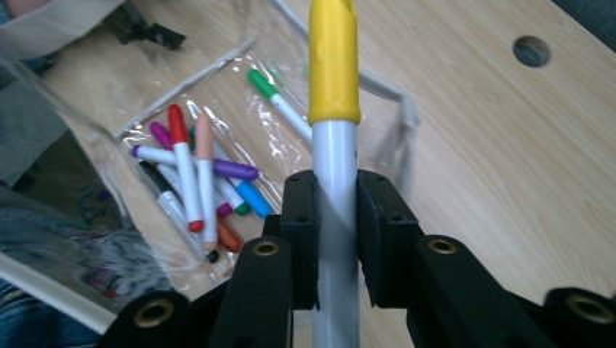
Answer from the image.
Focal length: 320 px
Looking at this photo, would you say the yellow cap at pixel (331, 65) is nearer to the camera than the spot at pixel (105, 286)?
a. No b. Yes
b

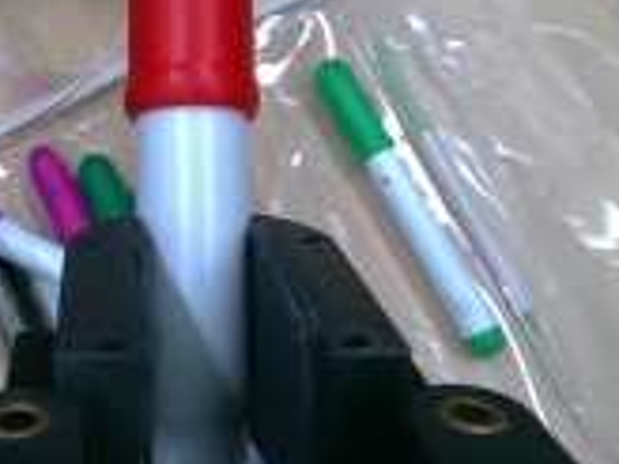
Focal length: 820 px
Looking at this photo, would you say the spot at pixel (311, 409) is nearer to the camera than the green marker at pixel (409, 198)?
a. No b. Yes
b

